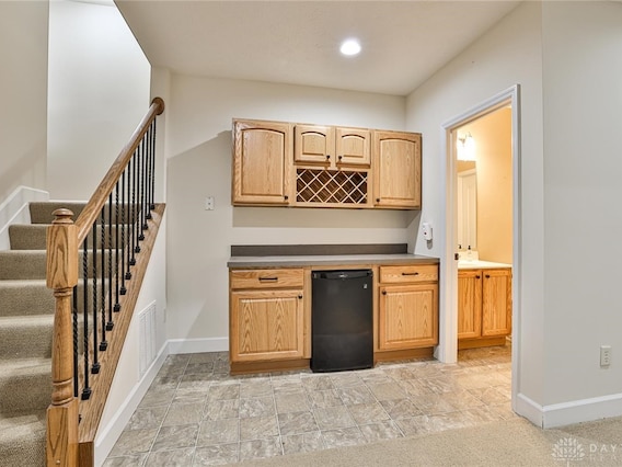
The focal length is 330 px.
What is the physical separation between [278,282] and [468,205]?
2.56 meters

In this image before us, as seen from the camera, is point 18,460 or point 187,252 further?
point 187,252

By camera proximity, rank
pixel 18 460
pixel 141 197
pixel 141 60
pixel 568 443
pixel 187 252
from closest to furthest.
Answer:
pixel 18 460, pixel 568 443, pixel 141 197, pixel 187 252, pixel 141 60

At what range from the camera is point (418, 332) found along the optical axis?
293 cm

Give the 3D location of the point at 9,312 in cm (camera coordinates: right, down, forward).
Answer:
(-180, 47, 203)

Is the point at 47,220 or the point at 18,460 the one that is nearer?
the point at 18,460

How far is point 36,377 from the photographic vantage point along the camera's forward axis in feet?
5.32

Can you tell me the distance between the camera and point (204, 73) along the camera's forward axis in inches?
123

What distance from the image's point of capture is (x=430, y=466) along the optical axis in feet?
5.24

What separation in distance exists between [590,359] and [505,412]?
0.62 meters

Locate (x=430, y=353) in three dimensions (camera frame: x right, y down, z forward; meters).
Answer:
(1.14, 1.13, 3.06)

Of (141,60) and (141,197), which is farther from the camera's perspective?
(141,60)

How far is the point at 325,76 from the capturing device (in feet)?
10.2

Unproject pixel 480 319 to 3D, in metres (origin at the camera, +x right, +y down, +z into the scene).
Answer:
(1.68, 0.85, 3.18)

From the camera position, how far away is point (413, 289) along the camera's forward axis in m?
2.92

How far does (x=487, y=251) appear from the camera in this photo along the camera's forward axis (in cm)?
377

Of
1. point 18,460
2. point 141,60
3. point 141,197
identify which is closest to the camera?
point 18,460

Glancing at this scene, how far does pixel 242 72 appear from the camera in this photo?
310 centimetres

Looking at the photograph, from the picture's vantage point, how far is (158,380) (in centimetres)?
259

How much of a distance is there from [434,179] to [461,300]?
1212 mm

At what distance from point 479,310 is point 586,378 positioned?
4.02 ft

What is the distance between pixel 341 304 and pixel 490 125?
2.78 meters

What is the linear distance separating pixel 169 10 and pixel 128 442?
267cm
